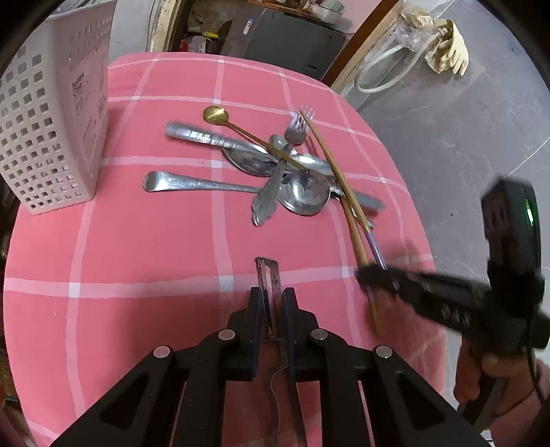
Question: Is the distance from the camera to the point at (138, 398) greater than the distance to the point at (306, 242)? Return a boolean.
Answer: false

Question: Determine whether the point at (448, 247) is positioned farther from the camera than the point at (269, 317). Return a boolean.
Answer: true

Question: Quick one: depth of the serrated knife at pixel (270, 275)? No need to be exact.
Answer: It's roughly 140 millimeters from the lens.

Question: How far from the camera would you say the point at (260, 122) is? No need to be exact.
Answer: I'd estimate 216 millimeters.

Question: how far away is the point at (204, 308) from the camera in this shot
No need to be exact.
Answer: The camera is 115 millimeters from the point at (204, 308).

